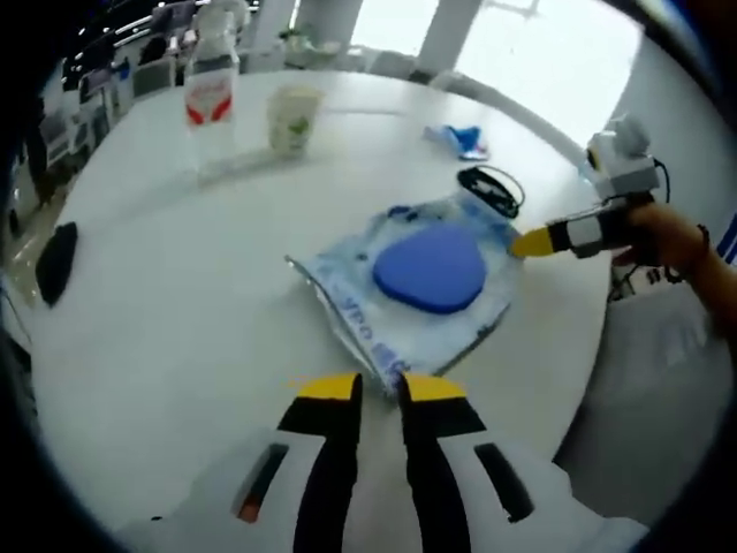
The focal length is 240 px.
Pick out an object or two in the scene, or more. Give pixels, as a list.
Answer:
- clear plastic pouch (409, 294)

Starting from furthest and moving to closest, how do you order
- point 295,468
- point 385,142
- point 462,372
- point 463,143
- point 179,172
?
point 463,143, point 385,142, point 179,172, point 462,372, point 295,468

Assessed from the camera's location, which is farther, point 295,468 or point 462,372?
point 462,372

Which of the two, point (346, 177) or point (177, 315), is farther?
point (346, 177)

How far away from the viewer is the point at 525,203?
1.166 ft

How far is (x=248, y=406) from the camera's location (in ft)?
0.33

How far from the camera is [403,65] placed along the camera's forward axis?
179.5 centimetres

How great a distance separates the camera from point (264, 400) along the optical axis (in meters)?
0.11

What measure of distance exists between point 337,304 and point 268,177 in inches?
6.37

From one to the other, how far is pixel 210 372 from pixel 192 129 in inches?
8.19

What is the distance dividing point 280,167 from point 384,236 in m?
0.14

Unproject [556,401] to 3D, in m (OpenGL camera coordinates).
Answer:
(0.151, -0.112, -0.144)

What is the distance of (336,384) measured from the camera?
0.310ft

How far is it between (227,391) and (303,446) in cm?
7.6

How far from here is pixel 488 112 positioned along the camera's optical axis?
3.659ft

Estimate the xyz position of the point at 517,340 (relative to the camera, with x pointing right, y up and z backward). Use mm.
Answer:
(115, -59, -174)

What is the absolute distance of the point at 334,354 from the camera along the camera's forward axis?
0.14 metres

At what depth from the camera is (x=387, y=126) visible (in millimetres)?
395
